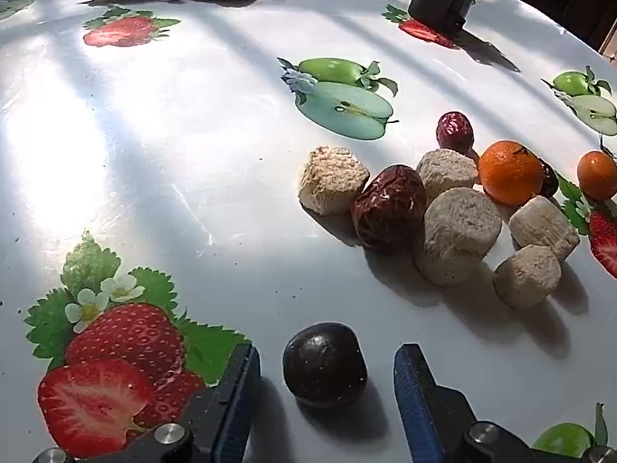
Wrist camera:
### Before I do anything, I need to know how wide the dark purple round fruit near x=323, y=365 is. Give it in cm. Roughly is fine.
2 centimetres

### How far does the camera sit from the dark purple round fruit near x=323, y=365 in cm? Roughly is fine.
11 centimetres

